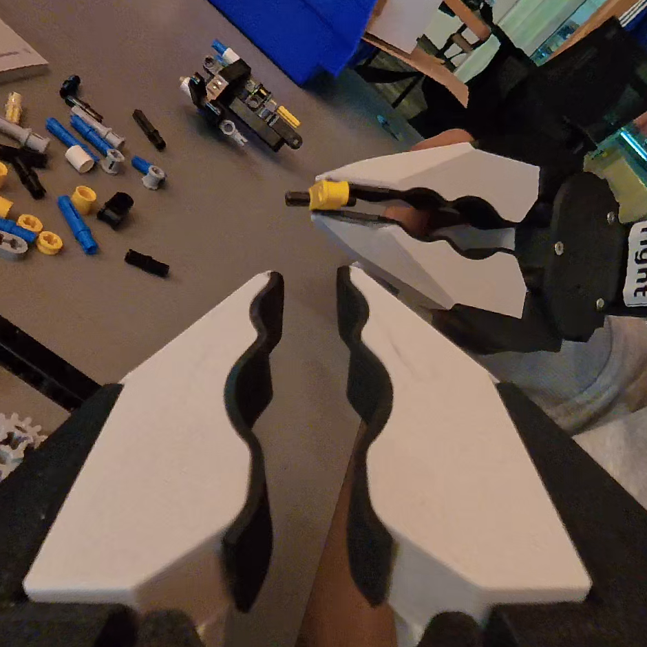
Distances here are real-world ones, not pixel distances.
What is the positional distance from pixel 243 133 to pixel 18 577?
309mm

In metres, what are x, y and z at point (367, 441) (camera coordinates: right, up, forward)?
(0.018, -0.048, 0.229)

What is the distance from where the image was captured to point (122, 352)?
0.179m

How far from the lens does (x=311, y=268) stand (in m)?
0.290

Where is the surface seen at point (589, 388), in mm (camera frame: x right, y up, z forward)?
(162, -39, 341)

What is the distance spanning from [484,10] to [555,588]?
1.923m

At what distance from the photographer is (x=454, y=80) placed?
536mm

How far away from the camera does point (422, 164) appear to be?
0.196m

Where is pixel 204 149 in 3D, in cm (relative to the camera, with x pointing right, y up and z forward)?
(-6.4, 9.3, 29.4)

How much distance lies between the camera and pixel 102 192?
0.220 meters

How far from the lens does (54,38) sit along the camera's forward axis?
26.6cm

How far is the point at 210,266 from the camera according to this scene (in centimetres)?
23.7

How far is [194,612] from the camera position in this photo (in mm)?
68

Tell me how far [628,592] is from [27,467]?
3.13 inches

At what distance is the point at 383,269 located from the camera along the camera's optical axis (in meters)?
0.197
